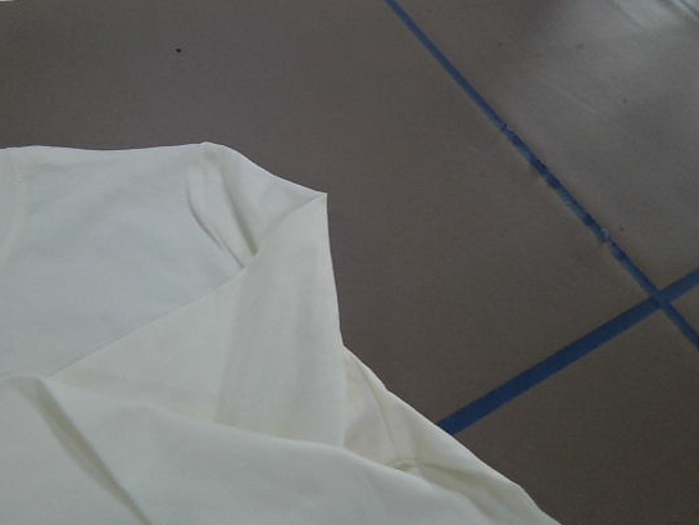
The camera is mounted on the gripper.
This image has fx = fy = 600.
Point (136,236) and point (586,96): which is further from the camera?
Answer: Point (586,96) is farther.
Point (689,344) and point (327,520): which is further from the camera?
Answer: Point (689,344) is farther.
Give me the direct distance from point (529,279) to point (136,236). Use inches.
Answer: Roughly 9.7 inches in a straight line.
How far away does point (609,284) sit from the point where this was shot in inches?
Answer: The depth is 16.0 inches.
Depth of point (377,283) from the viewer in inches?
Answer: Looks like 14.2 inches.
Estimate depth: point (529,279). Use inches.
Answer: It's about 15.4 inches away.
